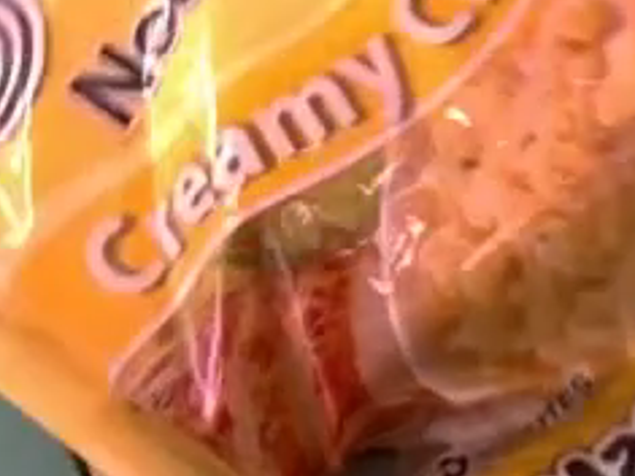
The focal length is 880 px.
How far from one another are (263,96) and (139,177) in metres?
0.02

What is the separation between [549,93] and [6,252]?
0.06m

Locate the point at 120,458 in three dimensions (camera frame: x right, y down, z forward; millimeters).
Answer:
(-20, 23, 94)

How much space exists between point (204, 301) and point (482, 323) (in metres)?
0.03

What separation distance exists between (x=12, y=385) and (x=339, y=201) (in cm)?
4.0

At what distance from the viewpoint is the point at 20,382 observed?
9.7cm

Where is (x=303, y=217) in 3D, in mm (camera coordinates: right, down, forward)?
(-1, -2, 92)

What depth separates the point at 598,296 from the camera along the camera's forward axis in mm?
90

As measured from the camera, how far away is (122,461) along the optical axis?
0.09 metres

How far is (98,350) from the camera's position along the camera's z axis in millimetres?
95

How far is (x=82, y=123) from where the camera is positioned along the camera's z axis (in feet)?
0.33

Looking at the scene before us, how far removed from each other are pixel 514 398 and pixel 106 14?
0.199 ft

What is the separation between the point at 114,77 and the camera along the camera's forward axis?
100 mm

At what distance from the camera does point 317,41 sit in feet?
0.31

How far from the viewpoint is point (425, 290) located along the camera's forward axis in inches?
3.48

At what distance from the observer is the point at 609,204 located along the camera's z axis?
87 millimetres

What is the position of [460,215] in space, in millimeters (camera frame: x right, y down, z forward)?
(15, -2, 89)
